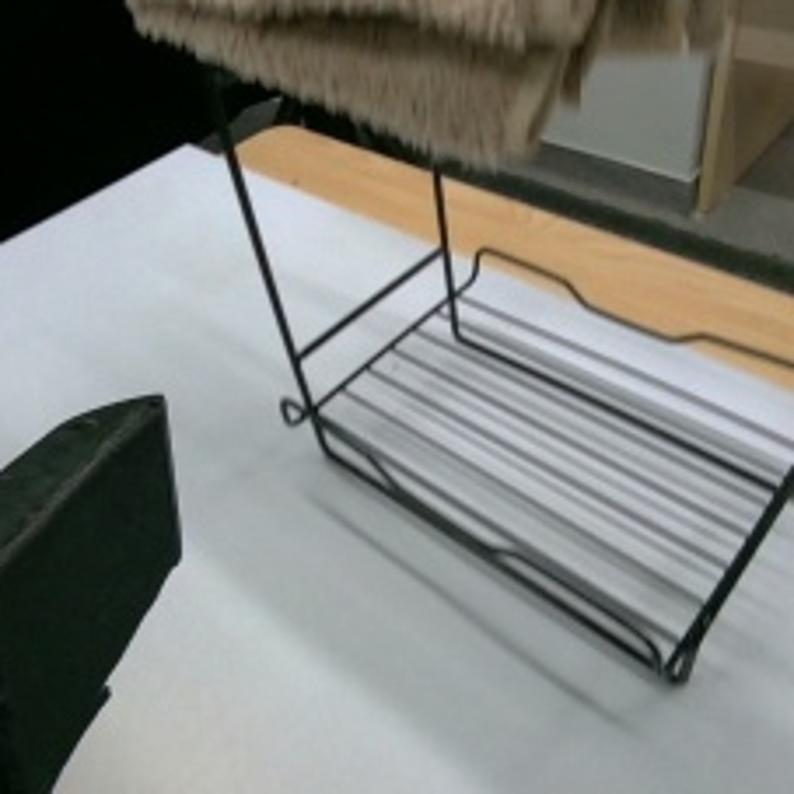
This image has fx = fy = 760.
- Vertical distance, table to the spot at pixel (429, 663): 0.00 meters
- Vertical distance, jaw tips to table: 0.21 meters
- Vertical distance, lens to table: 0.29 meters
